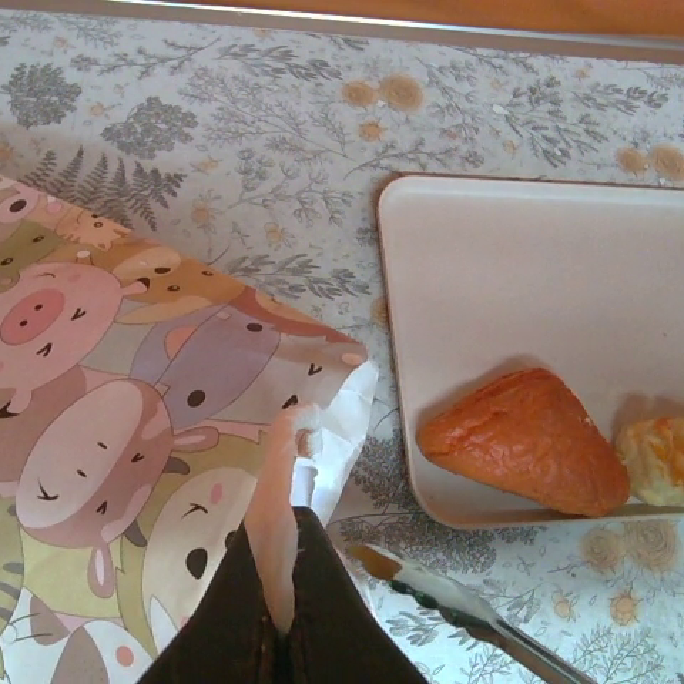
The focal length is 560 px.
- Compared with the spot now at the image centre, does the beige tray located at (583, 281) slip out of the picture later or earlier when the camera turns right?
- later
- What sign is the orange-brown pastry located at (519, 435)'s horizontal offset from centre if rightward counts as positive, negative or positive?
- positive
